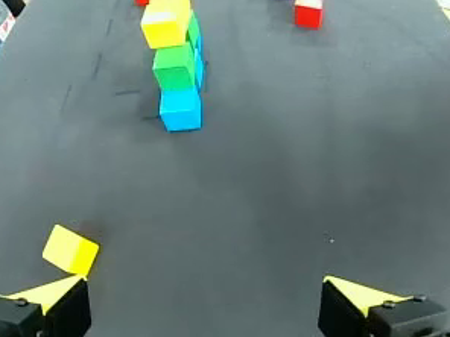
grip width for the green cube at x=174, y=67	0.033 m.
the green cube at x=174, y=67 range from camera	0.253 m.
